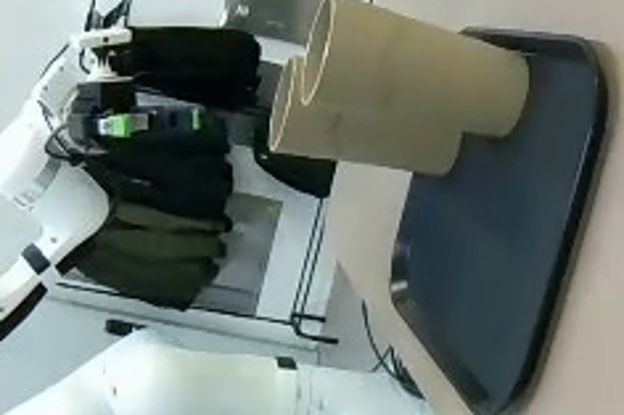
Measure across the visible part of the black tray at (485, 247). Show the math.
Real span ≈ 26.4 cm
Edges: (444, 373), (550, 35)
Span in pixels = √((550 − 444)² + (373 − 35)²) = 354 px
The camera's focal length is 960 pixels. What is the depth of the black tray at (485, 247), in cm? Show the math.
Depth = focal length × real span ÷ span in pixels = 960 × 26.4 ÷ 354 = 71.6 cm
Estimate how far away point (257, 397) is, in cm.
113.0
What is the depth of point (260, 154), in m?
4.458
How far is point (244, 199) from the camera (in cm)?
459.9
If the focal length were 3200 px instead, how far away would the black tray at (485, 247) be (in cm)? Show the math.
Depth = focal length × real span ÷ span in pixels = 3200 × 26.4 ÷ 354 = 238.6 cm
